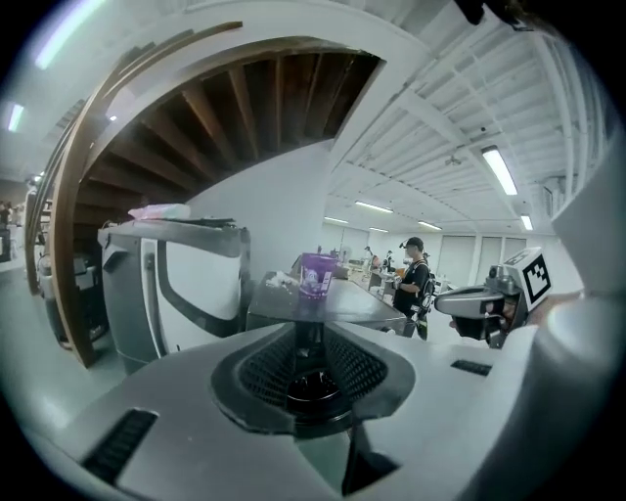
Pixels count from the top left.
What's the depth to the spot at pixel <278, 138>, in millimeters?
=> About 1303 millimeters.
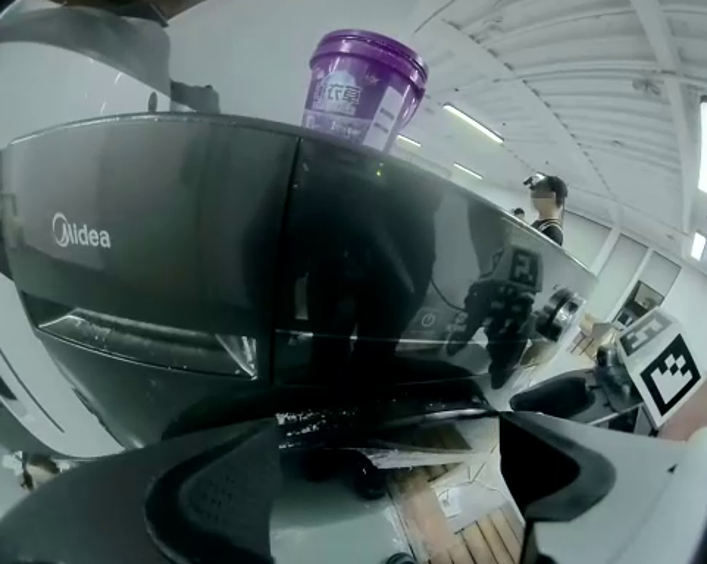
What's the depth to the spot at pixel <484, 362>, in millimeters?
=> About 167 millimeters.
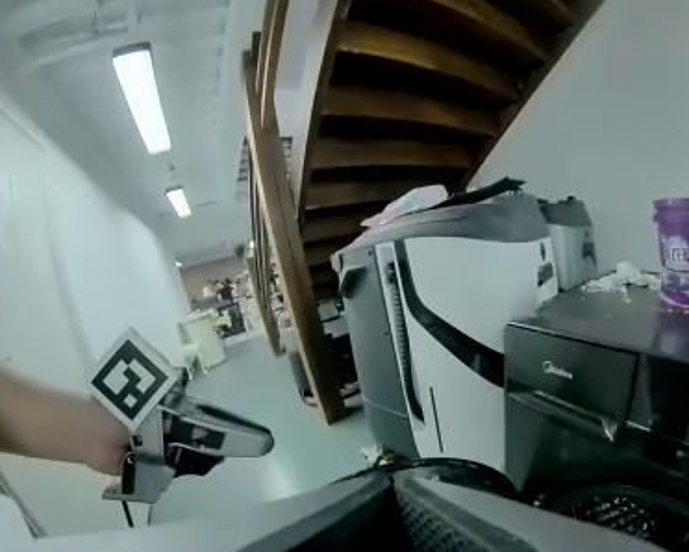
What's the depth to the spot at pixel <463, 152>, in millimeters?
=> About 1797 millimeters.
